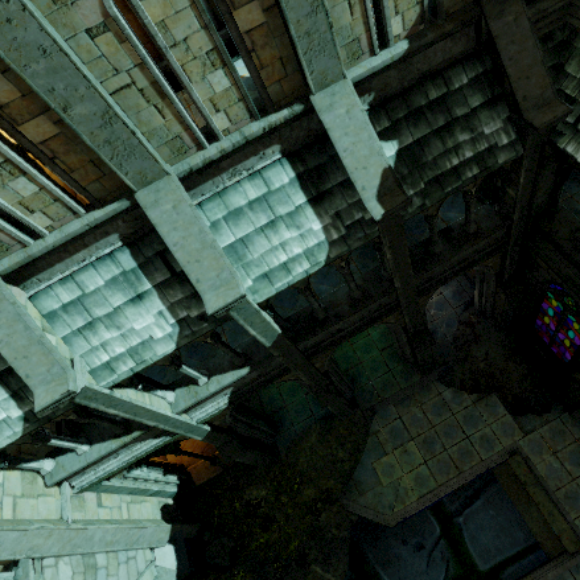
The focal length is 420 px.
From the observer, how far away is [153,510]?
13.9 metres

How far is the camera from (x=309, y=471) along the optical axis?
14.6 metres

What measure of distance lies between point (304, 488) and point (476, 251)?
31.5ft

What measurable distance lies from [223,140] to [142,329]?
3.76m

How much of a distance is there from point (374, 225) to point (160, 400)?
6308 mm

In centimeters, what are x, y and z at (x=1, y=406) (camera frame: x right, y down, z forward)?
(-514, 206, 842)

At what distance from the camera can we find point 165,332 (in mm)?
8219

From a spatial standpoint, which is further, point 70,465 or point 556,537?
point 556,537

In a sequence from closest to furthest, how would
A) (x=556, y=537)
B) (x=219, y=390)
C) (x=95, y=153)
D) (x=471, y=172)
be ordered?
1. (x=95, y=153)
2. (x=471, y=172)
3. (x=219, y=390)
4. (x=556, y=537)

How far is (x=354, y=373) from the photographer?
15.6 metres

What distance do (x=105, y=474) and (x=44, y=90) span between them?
935cm

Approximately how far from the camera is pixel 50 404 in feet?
24.7

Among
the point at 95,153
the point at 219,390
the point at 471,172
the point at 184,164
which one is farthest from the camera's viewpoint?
the point at 219,390

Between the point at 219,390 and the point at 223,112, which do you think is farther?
the point at 219,390

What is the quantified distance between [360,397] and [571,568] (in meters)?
7.52

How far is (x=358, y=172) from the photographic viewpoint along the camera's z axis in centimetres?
695

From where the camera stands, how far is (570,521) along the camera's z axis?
1163 cm

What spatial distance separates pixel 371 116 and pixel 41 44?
4861mm

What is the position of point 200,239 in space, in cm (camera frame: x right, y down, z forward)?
(-144, -85, 714)

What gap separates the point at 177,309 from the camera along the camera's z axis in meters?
8.10

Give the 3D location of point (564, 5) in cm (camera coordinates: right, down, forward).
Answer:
(499, -517, 689)

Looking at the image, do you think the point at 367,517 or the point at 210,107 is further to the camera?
the point at 367,517

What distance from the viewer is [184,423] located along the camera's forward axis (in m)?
10.8
